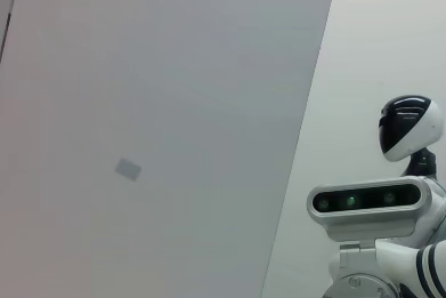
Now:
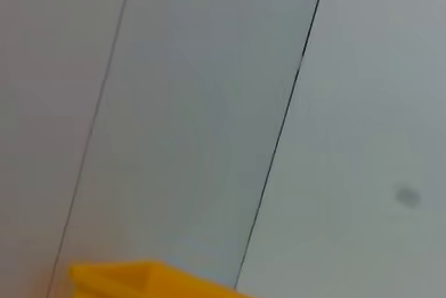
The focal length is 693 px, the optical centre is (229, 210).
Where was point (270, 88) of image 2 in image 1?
out of view
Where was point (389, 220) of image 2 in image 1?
[112, 196]
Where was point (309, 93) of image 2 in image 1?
[19, 63]
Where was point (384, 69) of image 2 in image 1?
[96, 39]
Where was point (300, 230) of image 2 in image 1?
[19, 211]
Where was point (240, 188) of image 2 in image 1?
out of view
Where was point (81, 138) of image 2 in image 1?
out of view
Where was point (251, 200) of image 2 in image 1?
out of view
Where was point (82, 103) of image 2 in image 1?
out of view
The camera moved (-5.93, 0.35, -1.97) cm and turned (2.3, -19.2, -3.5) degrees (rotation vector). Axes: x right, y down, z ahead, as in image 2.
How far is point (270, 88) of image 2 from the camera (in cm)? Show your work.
In image 1: out of view, so can't triangulate
Depth by eye ≈ 91.8 cm
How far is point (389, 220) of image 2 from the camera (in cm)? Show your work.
In image 1: (112, 196)
Lens distortion: small
Corrected for the turn = (112, 196) rotated by (-2.3, 19.2, 3.5) degrees = (347, 224)
Parallax in x = 347 − 389 = -42 px
Pixels from centre = 347 − 229 = 118 px
Depth = (focal length × move right − pixels from centre × move ahead) ÷ parallax = (693 × (-5.93) − 118 × (-1.97)) ÷ (-42) = (-4109.49 − (-232.46)) ÷ (-42) = -3877.03 ÷ (-42) = 92.3 cm
